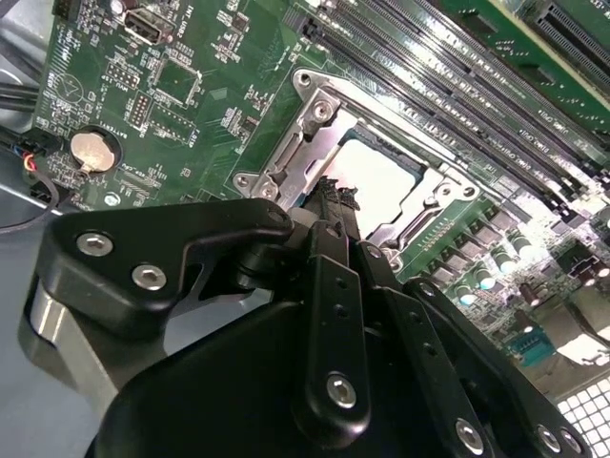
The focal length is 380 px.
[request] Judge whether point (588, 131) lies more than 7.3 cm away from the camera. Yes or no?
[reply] yes
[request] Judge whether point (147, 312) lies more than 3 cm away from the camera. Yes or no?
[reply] yes
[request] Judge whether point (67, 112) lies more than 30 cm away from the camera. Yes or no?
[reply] no
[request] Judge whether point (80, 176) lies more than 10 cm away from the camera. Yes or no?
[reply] yes
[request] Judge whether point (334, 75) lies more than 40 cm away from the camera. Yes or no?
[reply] no
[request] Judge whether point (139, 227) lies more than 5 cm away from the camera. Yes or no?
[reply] yes
